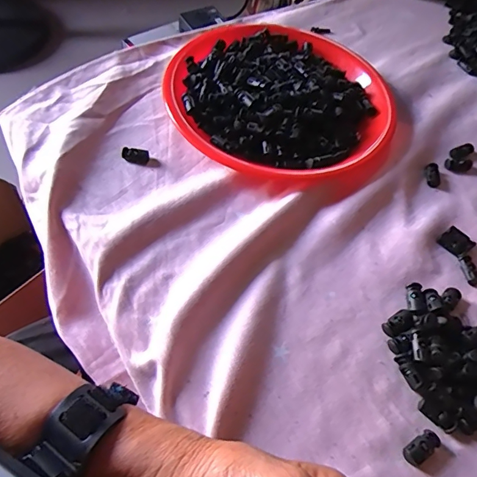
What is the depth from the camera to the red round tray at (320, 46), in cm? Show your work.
Opposite edges: (163, 101), (395, 101)
Physical size across the line of sight ≈ 26.9 cm
Apparent size = 395 - 163 = 232 px
Focal length ≈ 410 px
Depth = focal length × physical size / apparent size = 410 × 26.9 / 232 = 47.5 cm
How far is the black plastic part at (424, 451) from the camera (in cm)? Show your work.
Opposite edges: (407, 461), (436, 434)
Physical size across the line of sight ≈ 2.9 cm
Apparent size = √((436 - 407)² + (461 - 434)²) = 40 px
Depth = focal length × physical size / apparent size = 410 × 2.9 / 40 = 29.7 cm
